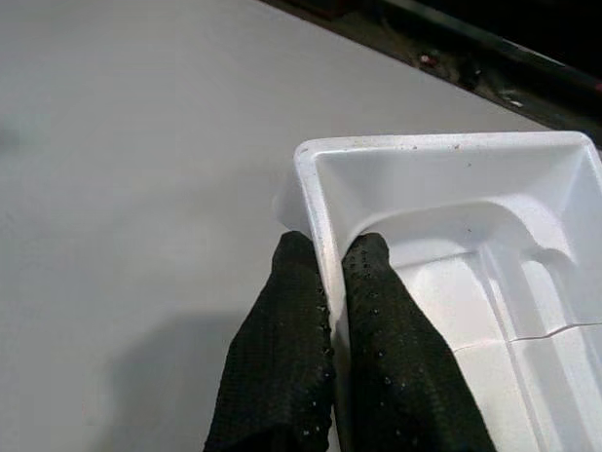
> Estimate depth: the surface at column 566, row 226. Answer in inches.
approximately 4.7 in
> Is the surface at column 383, row 139 out past 8 in from the camera? Reply YES or NO.
NO
> Depth of the surface at column 4, row 190 from the viewer, in inches?
approximately 7.3 in
> Which is closest to the camera between the white foam tray located at column 496, row 282 and the surface at column 344, row 253?
the surface at column 344, row 253
> Is the surface at column 120, row 147 or the surface at column 64, row 234 the nearer one?
the surface at column 64, row 234
